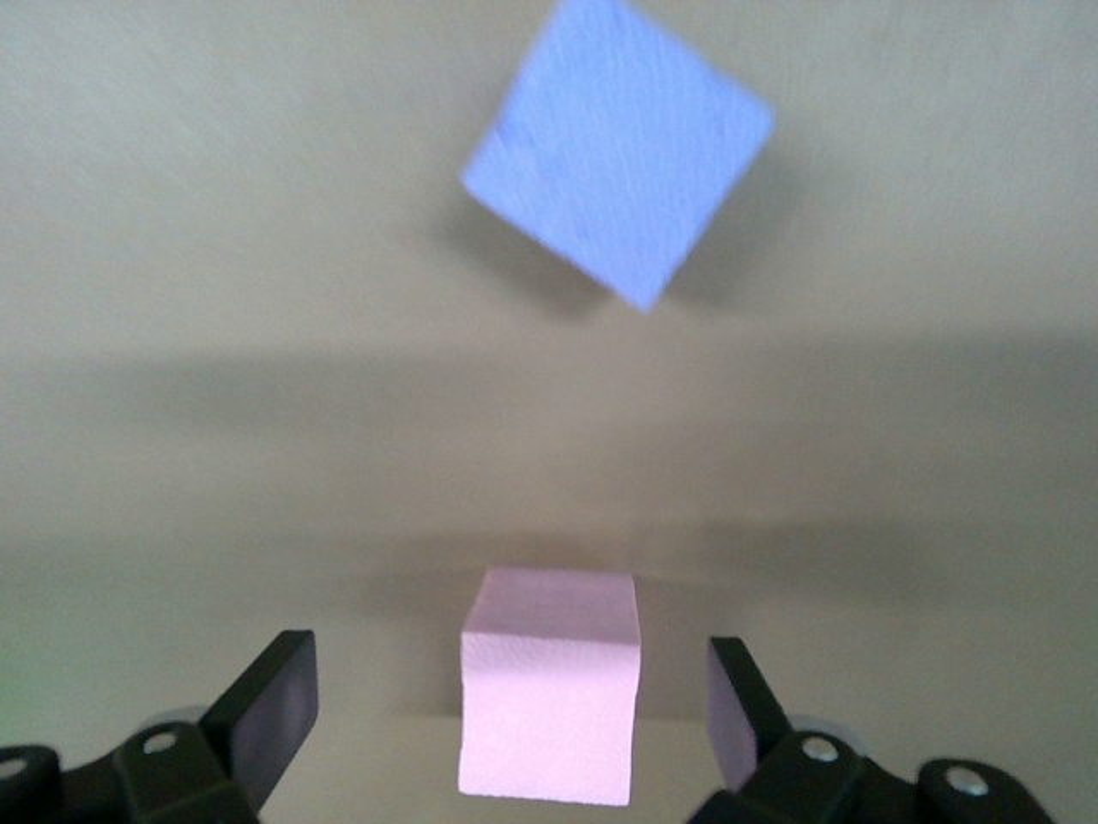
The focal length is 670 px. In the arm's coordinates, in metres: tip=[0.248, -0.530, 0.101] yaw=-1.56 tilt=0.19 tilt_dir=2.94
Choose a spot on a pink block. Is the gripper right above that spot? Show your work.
Pink block: at (551, 636)
Where the gripper would land: (539, 499)
Error right in the image ≈ 0.007 m
Error up in the image ≈ -0.026 m
Image right, in the arm's axes = (cos(yaw), sin(yaw)) = (cos(-1.56), sin(-1.56)) = (0.011, -1.000)
Image up, in the arm's axes = (-sin(yaw), cos(yaw)) = (1.000, 0.011)
Move = error right × image right + error up × image up = 0.007 × (0.011, -1.000) + (-0.026) × (1.000, 0.011) = (-0.026, -0.007) m
Goal = tip + move = (0.248, -0.530) + (-0.026, -0.007) = (0.222, -0.537) m
Distance to move = √((-0.026)² + (-0.007)²) = 0.027 m
Lined up (within 0.02 m)? 0.027 ≥ 0.02, so no
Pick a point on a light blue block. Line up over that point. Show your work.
Light blue block: at (620, 141)
Where the gripper would land: (539, 499)
Error right in the image ≈ 0.027 m
Error up in the image ≈ 0.127 m
Image right, in the arm's axes = (cos(yaw), sin(yaw)) = (cos(-1.56), sin(-1.56)) = (0.011, -1.000)
Image up, in the arm's axes = (-sin(yaw), cos(yaw)) = (1.000, 0.011)
Move = error right × image right + error up × image up = 0.027 × (0.011, -1.000) + 0.127 × (1.000, 0.011) = (0.127, -0.026) m
Goal = tip + move = (0.248, -0.530) + (0.127, -0.026) = (0.375, -0.556) m
Distance to move = √(0.127² + (-0.026)²) = 0.130 m
Already lined up (within 0.02 m)? 0.130 ≥ 0.02, so no
